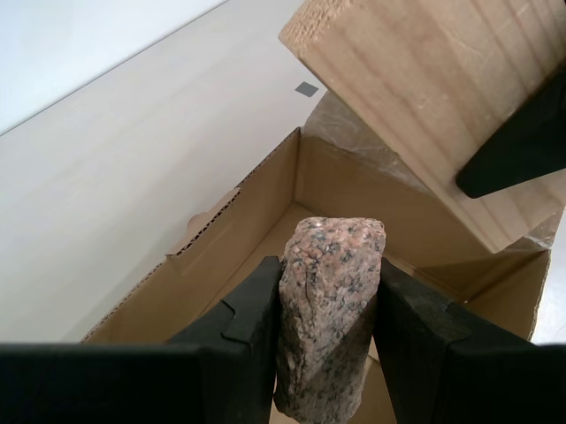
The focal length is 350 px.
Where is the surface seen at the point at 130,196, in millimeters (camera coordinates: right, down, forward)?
(-157, -20, 345)

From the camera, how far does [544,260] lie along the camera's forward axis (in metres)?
0.22

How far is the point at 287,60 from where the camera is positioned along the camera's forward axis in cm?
51.8

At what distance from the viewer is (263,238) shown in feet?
1.08

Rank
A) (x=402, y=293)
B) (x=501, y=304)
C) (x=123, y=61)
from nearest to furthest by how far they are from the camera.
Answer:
(x=402, y=293), (x=501, y=304), (x=123, y=61)

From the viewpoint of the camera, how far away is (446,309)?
71mm

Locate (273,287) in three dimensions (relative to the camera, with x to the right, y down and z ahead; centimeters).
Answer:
(-0.4, 1.7, 8.4)

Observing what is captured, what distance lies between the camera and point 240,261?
30.9 centimetres

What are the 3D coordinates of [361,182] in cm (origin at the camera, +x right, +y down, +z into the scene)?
(5.4, -2.6, 26.8)

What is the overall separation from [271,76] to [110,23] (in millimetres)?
208

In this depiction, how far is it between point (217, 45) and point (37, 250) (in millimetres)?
368

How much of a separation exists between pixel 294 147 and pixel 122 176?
0.19 meters

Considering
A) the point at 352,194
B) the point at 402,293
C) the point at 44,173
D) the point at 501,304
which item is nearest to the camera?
the point at 402,293

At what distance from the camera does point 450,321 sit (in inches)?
2.58

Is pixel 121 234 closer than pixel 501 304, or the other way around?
pixel 501 304

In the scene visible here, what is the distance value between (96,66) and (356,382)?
1.613 feet

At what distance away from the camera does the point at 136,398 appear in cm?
3.8

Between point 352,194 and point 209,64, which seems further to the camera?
point 209,64

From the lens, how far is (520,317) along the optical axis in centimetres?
20.9

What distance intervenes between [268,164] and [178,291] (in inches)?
4.17

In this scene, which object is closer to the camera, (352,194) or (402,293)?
(402,293)

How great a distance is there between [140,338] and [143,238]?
0.12 meters

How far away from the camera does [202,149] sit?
1.291ft
